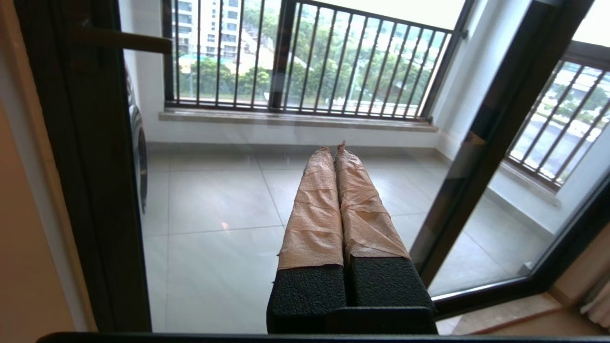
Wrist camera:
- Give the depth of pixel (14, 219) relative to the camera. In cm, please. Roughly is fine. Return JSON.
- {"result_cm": 42}
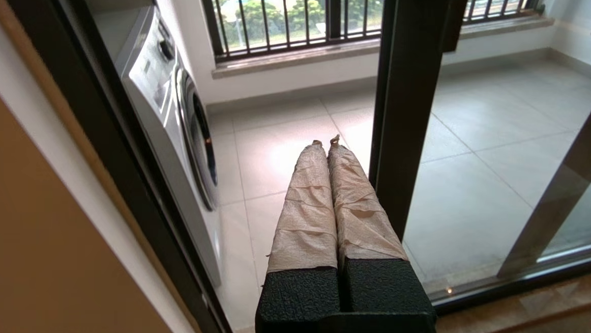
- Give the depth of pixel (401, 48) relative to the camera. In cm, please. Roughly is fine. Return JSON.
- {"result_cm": 44}
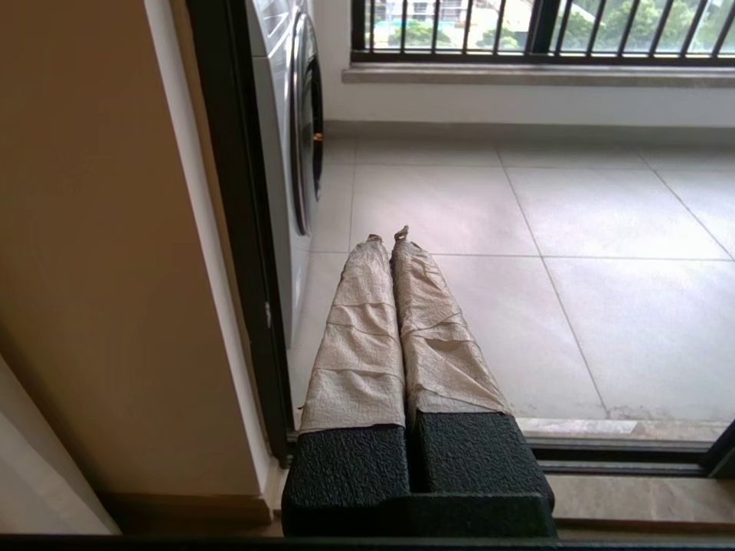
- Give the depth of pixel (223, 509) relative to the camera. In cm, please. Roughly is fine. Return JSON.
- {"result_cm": 93}
